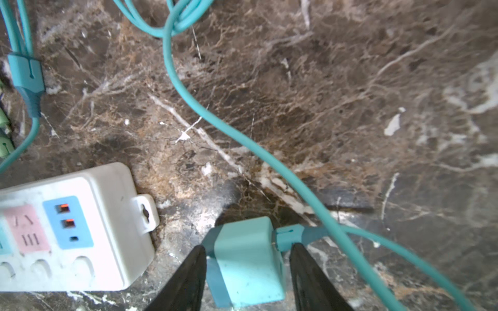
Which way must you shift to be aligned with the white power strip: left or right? left
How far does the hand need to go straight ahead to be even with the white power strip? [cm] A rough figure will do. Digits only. 2
